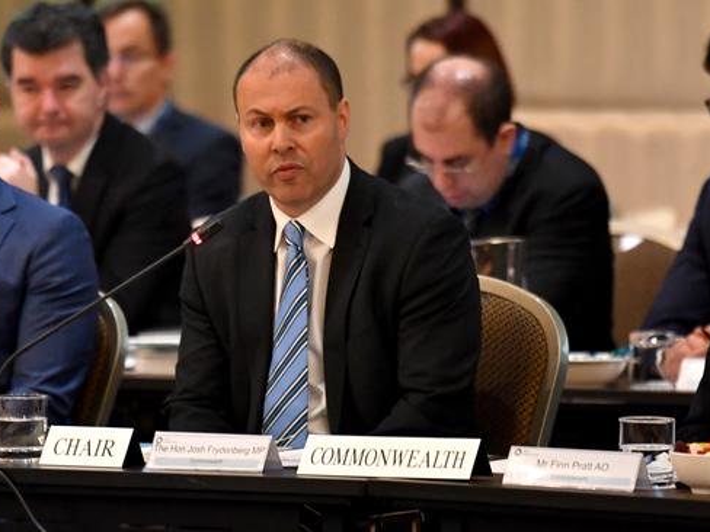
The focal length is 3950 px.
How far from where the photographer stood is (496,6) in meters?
16.9

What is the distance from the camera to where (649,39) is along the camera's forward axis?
16389 millimetres

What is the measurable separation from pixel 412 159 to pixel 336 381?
5.88 m

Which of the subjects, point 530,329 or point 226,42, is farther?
point 226,42

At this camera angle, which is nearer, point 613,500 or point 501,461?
point 613,500

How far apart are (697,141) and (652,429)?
31.7ft

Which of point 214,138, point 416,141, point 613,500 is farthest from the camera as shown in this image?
point 214,138

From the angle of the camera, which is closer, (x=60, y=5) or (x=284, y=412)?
(x=284, y=412)

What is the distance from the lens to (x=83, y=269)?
8.74 meters

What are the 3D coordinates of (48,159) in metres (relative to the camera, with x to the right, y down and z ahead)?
(-0.92, -0.32, 11.88)

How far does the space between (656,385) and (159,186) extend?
2.84 metres

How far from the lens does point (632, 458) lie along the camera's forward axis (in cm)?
603

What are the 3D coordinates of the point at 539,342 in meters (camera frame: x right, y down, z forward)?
(0.37, 0.15, 7.99)

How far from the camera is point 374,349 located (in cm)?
765

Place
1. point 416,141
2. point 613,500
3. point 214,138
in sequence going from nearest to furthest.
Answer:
point 613,500 → point 416,141 → point 214,138

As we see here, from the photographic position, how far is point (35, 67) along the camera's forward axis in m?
11.9

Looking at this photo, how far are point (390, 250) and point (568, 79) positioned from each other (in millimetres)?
9119

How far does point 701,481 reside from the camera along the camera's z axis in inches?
238

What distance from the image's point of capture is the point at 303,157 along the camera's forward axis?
776 centimetres

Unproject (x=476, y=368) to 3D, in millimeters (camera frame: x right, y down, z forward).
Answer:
(240, 202, 7804)

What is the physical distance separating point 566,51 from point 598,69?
0.56 feet

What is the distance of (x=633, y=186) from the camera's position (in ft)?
54.7

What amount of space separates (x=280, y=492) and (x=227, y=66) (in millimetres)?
11811
